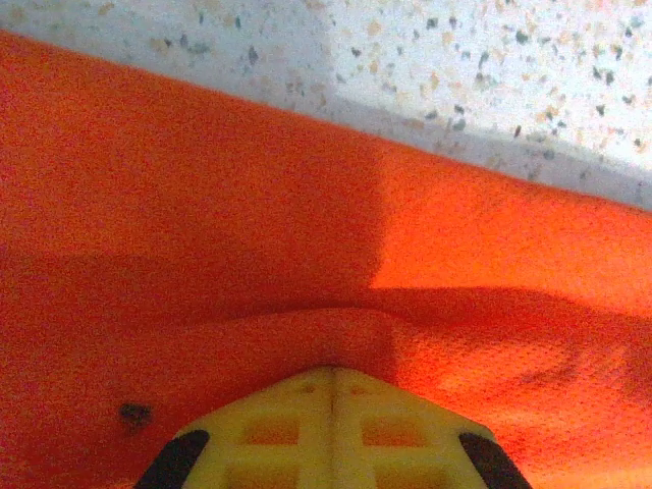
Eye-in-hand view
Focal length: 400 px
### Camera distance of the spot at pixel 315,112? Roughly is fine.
~0.09 m.

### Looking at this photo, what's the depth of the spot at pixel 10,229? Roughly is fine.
~0.08 m.

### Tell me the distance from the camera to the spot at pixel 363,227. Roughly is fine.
~0.09 m.

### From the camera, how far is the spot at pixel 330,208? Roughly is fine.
~0.09 m.

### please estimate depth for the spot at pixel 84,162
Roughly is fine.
~0.08 m.

